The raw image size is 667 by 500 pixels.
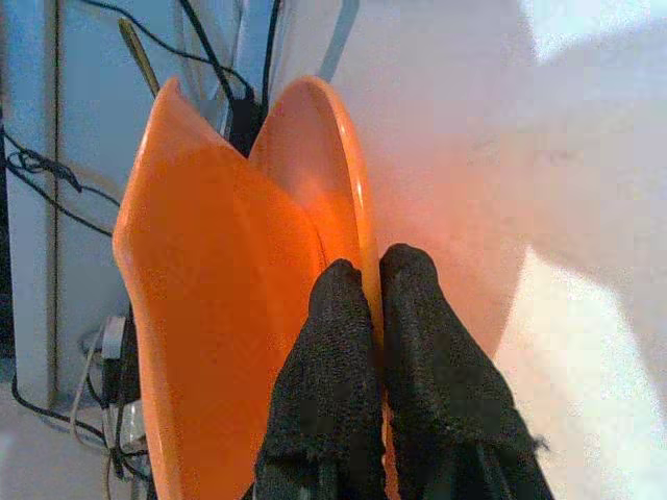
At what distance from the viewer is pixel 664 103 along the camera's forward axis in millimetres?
82

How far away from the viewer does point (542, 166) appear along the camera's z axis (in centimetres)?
10.6

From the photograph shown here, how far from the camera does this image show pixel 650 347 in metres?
0.081

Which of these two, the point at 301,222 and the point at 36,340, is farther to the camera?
the point at 36,340

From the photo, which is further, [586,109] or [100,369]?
[100,369]

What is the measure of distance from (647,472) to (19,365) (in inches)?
25.91

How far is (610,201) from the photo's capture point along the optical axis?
0.296 feet

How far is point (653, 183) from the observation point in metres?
0.083

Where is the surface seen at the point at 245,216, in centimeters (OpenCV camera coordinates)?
(-3.7, -1.4, 17.0)

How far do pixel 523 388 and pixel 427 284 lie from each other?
5.0cm

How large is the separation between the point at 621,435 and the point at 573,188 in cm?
5.4

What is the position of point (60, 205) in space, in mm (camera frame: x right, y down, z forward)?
(-304, -50, 460)

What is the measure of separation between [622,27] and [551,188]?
37 mm

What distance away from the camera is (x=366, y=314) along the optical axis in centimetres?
7.5

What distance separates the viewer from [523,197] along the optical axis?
111mm

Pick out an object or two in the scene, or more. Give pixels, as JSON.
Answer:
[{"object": "orange plate", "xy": [335, 189]}, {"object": "orange bowl", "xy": [218, 292]}]

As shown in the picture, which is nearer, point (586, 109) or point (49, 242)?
point (586, 109)

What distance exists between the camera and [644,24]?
0.282 ft
